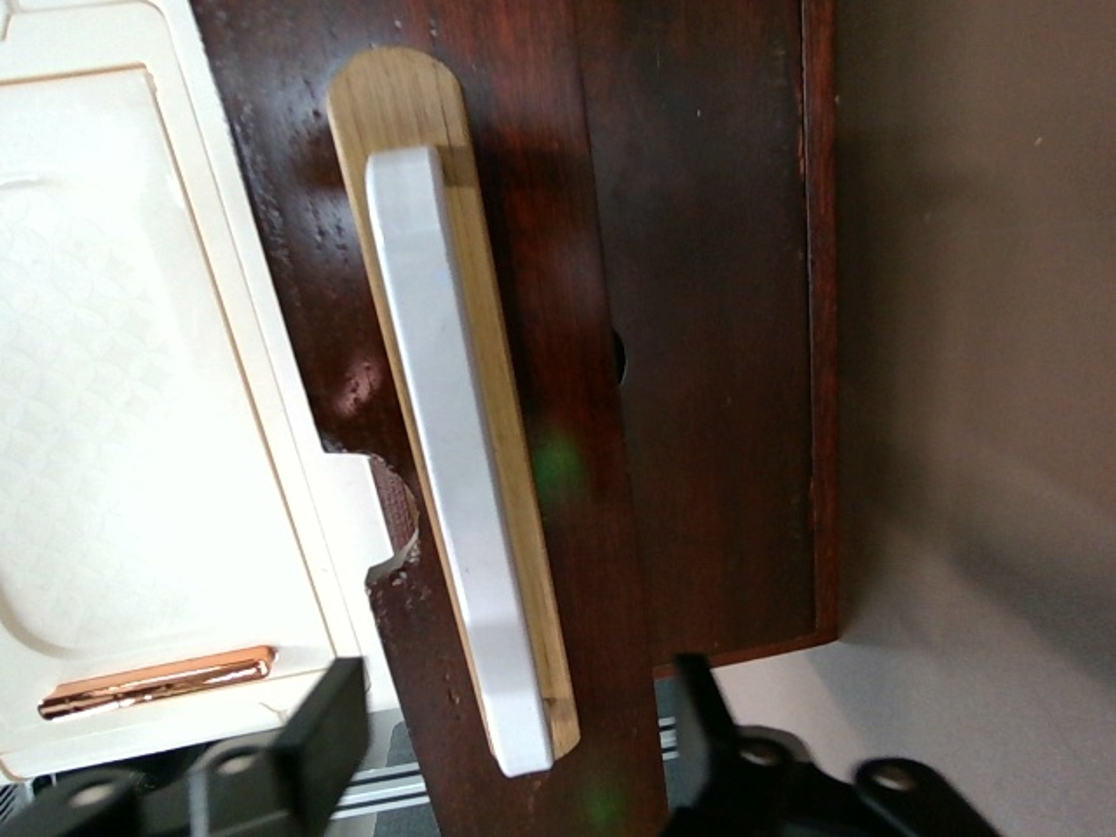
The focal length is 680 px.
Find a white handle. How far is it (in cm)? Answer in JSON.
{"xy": [405, 183], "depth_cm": 12.8}
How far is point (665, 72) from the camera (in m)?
0.252
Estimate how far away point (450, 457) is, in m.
0.144
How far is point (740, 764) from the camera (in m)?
0.105
